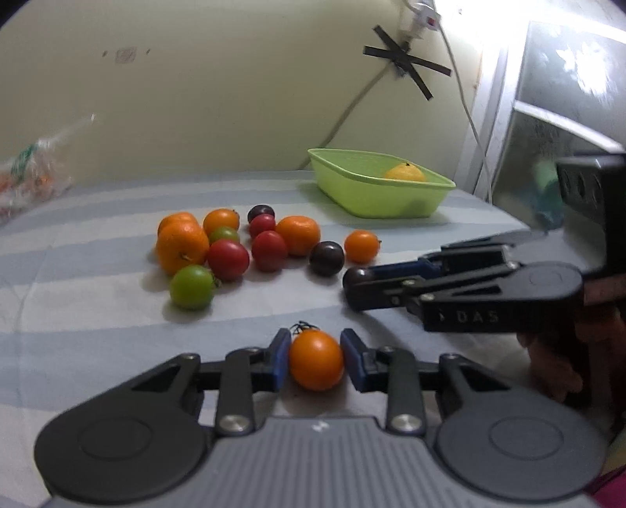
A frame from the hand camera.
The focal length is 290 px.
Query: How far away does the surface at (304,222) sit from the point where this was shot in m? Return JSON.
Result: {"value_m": 0.236}
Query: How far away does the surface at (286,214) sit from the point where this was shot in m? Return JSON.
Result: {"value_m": 0.318}
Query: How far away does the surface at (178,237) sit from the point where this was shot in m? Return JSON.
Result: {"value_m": 0.184}
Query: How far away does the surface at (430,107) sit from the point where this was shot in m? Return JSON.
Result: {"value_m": 0.545}
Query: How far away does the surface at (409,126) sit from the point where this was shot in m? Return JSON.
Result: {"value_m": 0.559}
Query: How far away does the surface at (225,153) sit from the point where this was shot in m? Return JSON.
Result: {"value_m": 0.455}
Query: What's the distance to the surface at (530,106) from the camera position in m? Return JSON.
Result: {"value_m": 0.471}
